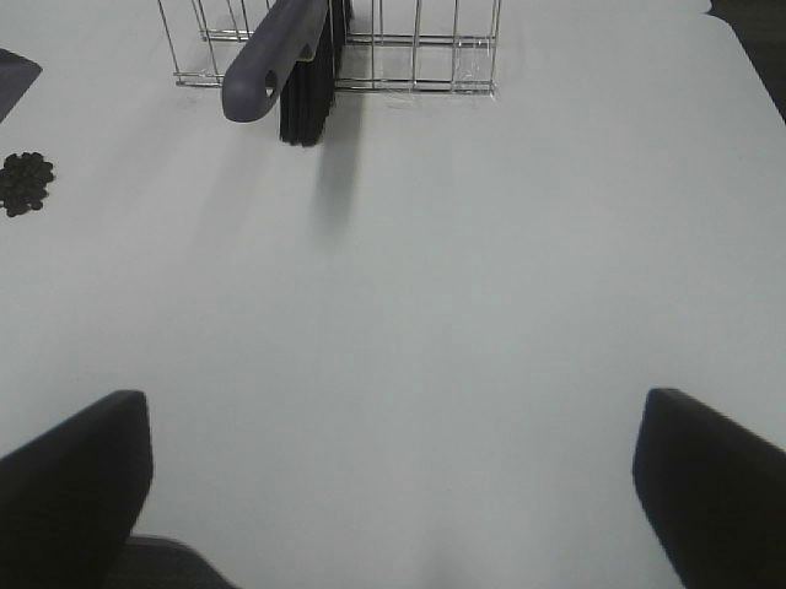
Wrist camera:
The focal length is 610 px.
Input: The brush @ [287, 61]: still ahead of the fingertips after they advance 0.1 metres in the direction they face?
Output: Yes.
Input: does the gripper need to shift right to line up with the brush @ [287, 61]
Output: No.
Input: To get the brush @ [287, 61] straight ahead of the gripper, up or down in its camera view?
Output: Up.
